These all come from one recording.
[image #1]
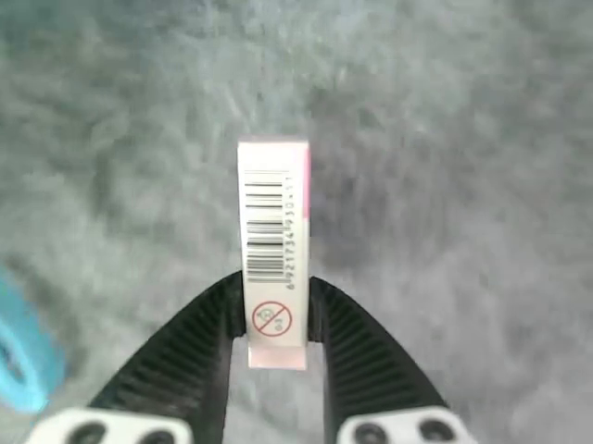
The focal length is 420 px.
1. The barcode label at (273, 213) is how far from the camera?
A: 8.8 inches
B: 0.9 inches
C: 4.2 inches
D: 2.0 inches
C
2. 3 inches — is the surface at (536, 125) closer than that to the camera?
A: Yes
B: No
B
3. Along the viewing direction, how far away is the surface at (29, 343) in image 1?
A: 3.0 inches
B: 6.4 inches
B
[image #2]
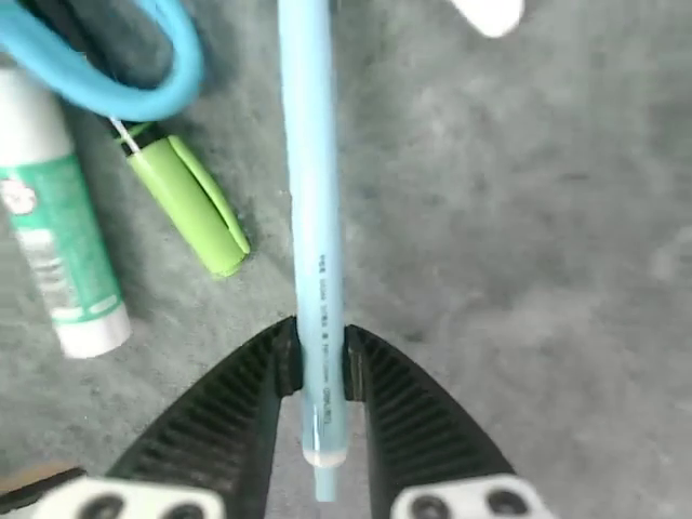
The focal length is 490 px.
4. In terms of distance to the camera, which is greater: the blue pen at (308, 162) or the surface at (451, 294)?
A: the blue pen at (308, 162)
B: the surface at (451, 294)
B
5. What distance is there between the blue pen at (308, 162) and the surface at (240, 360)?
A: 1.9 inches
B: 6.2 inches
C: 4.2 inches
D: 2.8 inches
A
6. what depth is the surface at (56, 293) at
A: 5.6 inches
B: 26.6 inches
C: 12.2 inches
A
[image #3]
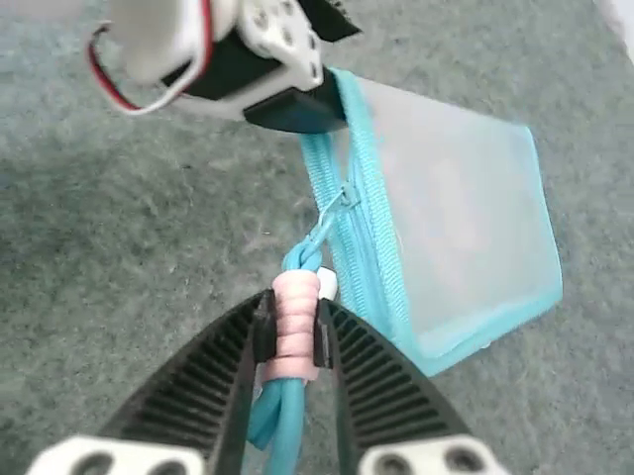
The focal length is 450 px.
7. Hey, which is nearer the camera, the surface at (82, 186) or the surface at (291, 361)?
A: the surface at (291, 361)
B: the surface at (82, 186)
A
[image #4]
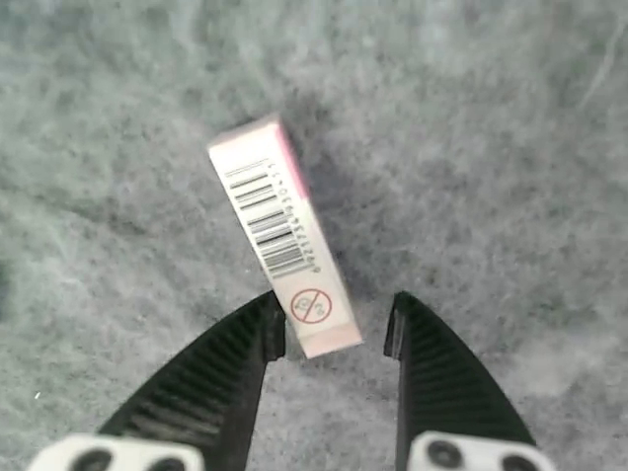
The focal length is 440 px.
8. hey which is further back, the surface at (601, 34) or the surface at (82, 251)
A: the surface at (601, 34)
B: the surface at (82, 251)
B
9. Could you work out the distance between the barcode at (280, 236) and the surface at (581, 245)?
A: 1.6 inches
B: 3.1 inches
B
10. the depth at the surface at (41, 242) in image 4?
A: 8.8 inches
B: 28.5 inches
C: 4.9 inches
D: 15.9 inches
C
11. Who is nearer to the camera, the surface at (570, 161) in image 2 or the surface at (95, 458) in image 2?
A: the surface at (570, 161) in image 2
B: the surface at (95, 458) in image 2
A
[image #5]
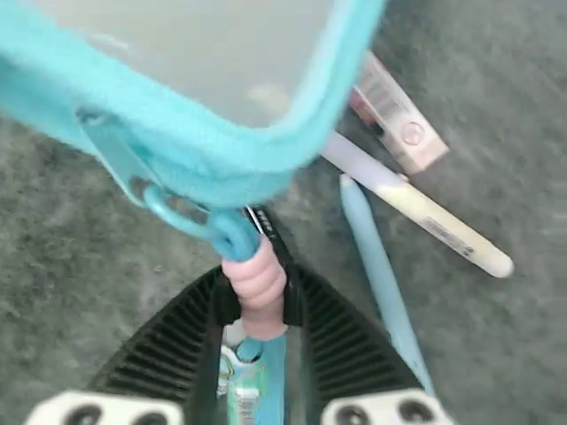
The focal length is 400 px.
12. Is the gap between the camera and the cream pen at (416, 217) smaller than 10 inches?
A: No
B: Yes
B
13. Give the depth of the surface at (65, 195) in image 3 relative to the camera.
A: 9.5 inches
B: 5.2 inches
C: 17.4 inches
A
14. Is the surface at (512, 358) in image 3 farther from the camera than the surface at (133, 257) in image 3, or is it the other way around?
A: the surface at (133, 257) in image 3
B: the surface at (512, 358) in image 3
B
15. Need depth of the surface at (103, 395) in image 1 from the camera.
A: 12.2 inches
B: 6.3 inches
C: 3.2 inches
C
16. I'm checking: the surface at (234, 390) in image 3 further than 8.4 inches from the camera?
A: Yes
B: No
B
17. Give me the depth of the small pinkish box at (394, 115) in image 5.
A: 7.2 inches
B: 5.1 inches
A
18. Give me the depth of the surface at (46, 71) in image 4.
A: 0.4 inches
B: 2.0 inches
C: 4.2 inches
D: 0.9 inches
C
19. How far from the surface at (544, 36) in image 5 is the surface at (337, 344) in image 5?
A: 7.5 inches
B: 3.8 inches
A
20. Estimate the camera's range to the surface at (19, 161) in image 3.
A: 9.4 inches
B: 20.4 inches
A
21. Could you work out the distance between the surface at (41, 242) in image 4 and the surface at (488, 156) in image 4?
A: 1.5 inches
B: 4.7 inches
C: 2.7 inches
B
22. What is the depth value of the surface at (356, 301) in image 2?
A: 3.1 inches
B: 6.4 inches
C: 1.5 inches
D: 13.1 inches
B
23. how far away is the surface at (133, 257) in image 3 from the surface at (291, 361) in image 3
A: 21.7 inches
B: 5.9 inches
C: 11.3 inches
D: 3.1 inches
B
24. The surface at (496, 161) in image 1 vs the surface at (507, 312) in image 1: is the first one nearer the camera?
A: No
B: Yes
B
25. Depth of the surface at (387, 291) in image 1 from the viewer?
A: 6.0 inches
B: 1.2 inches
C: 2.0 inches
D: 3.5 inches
A
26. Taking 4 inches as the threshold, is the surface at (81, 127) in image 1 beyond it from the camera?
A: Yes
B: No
A
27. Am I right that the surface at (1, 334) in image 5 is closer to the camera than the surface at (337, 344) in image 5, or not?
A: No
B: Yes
A
